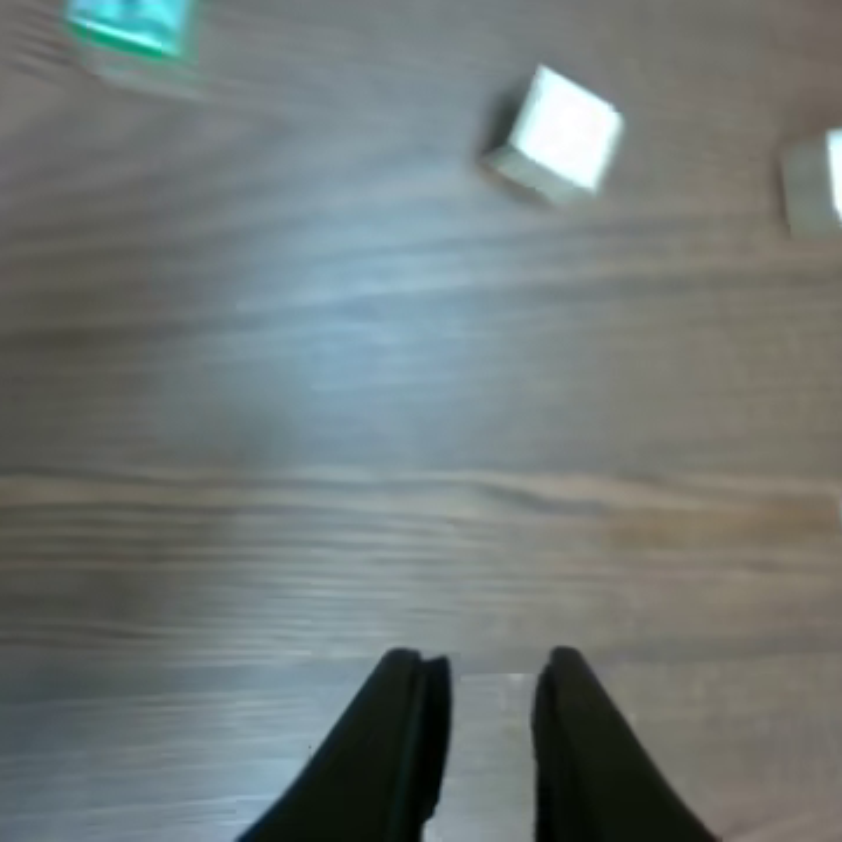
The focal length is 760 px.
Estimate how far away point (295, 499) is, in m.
0.275
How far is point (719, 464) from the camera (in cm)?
32.7
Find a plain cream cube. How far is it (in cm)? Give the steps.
Position in the image: (557, 153)
Edges: (517, 117), (607, 168)
Apparent size = √((607 − 517)² + (168 − 117)²) = 103 px
Actual size ≈ 3.6 cm
Distance = focal length × actual size / apparent size = 760 × 3.6 / 103 = 26.6 cm
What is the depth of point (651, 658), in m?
0.327
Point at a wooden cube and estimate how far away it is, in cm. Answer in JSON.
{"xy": [838, 164], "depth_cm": 29.4}
